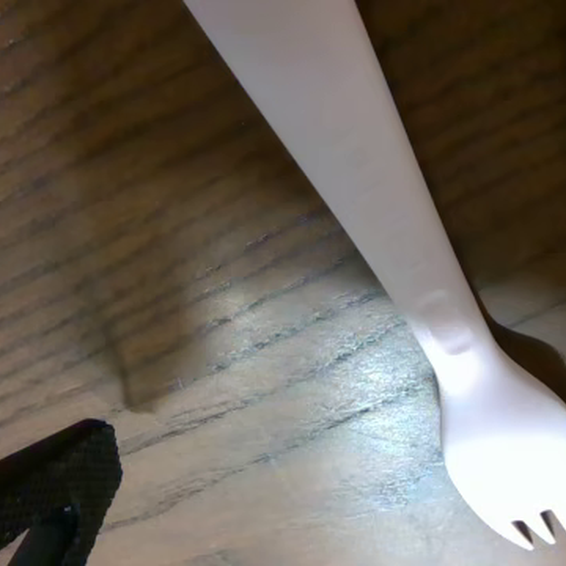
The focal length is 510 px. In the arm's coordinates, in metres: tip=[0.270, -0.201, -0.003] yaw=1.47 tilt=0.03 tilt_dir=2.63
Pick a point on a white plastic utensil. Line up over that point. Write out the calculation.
White plastic utensil: pixel (291, 44)
Spot straight below the gripper: (351, 427)
Gap right in the image: about -0.008 m
Gap up in the image: about 0.072 m
Image right, in the arm's axes = (cos(yaw), sin(yaw)) = (cos(1.47), sin(1.47)) = (0.101, 0.995)
Image up, in the arm's axes = (-sin(yaw), cos(yaw)) = (-0.995, 0.101)
Move = gap right * image right + gap up * image up = -0.008 * (0.101, 0.995) + 0.072 * (-0.995, 0.101) = (-0.072, -0.001) m
New position = tip + move = (0.270, -0.201) + (-0.072, -0.001) = (0.198, -0.202) m
Length of the move = sqrt((-0.072)^2 + (-0.001)^2) = 0.072 m
Already lined up (within 0.02 m)? 0.072 >= 0.02, so no
